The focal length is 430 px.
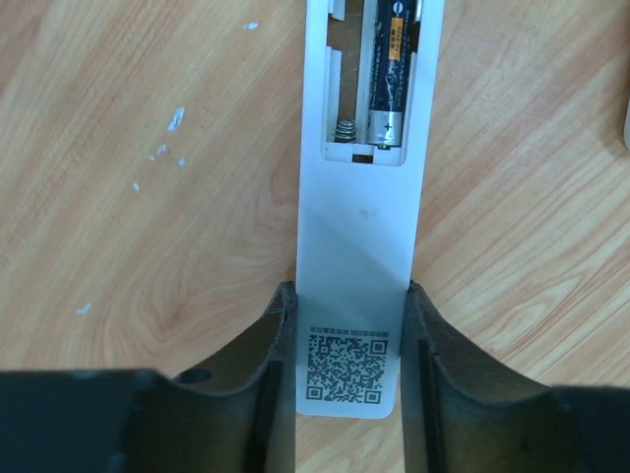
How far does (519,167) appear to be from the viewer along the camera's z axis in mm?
134

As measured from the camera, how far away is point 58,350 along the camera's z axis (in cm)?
17.1

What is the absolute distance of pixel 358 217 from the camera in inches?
4.86

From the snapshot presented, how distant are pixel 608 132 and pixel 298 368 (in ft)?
0.414

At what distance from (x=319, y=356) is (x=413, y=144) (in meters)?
0.073

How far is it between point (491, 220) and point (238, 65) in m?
0.096

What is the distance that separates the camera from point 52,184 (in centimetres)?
15.3

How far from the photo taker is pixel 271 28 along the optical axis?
13.2cm

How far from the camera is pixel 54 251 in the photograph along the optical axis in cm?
16.0

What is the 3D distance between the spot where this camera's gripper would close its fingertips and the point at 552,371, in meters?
0.083

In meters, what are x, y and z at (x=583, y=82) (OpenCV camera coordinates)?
(0.084, -0.049, 0.125)

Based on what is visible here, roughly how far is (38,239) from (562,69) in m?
0.185

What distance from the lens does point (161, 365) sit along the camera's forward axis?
0.169 m

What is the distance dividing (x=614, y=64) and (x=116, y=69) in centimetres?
15.6

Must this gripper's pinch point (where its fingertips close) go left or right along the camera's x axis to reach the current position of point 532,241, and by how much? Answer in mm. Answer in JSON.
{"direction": "right", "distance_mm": 61}

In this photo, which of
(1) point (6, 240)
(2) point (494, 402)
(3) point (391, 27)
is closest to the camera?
(2) point (494, 402)

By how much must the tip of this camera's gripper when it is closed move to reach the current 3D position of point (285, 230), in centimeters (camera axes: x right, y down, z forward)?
(-2.4, -2.1, 0.0)

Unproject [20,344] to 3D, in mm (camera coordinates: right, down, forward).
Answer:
(-111, 41, 172)

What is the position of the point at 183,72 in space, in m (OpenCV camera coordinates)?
(-0.041, -0.051, 0.138)

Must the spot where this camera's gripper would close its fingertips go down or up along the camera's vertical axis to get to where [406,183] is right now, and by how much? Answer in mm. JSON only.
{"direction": "up", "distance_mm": 34}

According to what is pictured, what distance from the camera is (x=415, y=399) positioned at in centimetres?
10.4

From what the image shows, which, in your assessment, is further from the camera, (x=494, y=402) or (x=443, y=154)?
(x=443, y=154)

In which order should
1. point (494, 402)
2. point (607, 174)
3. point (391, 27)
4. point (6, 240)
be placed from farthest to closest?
point (6, 240) → point (607, 174) → point (391, 27) → point (494, 402)

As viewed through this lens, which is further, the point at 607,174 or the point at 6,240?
the point at 6,240

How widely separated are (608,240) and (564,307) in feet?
0.093

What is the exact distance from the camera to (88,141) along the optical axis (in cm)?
14.7

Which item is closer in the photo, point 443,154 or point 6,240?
point 443,154
